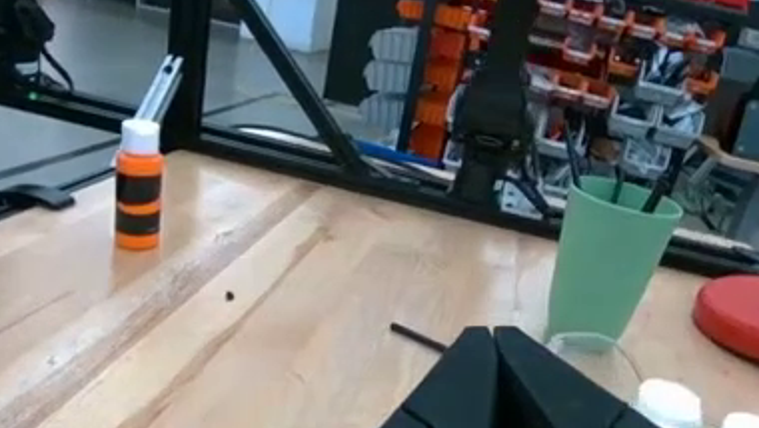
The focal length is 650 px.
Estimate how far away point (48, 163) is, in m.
2.810
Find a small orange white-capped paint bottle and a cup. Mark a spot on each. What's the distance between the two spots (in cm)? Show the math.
Small orange white-capped paint bottle: pixel (136, 221), depth: about 51.0 cm
Cup: pixel (612, 245), depth: about 47.4 cm
Gap across the image: about 36.4 cm
Depth gap = 51.0 - 47.4 = 3.6 cm
Straight-line distance = sqrt(gap across the image^2 + depth gap^2) = sqrt(36.4^2 + 3.6^2) = 36.6 cm
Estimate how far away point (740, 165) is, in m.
2.056
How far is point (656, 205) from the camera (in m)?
0.495
